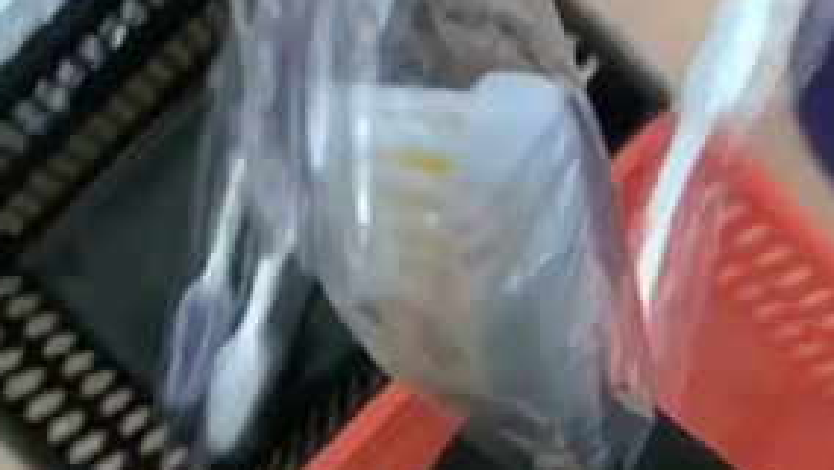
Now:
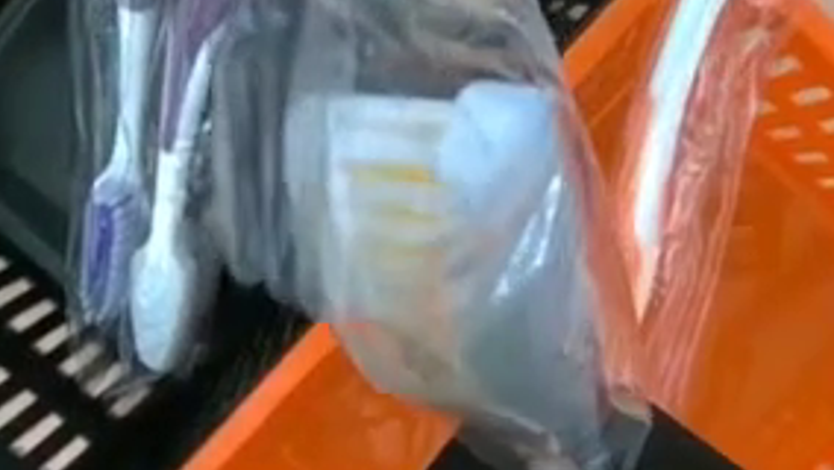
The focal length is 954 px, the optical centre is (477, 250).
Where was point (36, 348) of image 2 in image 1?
[125, 424]
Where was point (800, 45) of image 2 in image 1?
[746, 195]
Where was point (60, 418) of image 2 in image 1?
out of view
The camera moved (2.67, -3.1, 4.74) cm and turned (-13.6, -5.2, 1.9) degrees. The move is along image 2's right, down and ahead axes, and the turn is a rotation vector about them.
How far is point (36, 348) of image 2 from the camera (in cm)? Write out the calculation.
Same point in image 1: (125, 424)
Lens distortion: small
With the camera's turn undone = (125, 424) rotated by (13.6, 5.2, -1.9) degrees = (227, 203)
Parallax in x = 227 - 36 = 191 px
Pixels from centre = 227 - 477 = -250 px
Depth = (focal length × move right - pixels from centre × move ahead) / parallax = (954 × 2.67 - (-250) × 4.74) / 191 = (2547.18 - (-1185)) / 191 = 3732.18 / 191 = 19.5 cm
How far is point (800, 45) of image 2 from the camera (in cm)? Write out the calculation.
Same point in image 1: (746, 195)
Lens distortion: small
With the camera's turn undone = (746, 195) rotated by (13.6, 5.2, -1.9) degrees = (851, -57)
Parallax in y = -57 - 45 = -102 px
Pixels from centre = -57 - 250 = -307 px
Depth = (focal length × move down - pixels from centre × move ahead) / parallax = (954 × (-3.1) - (-307) × 4.74) / (-102) = (-2957.4 - (-1455.18)) / (-102) = -1502.22 / (-102) = 14.7 cm
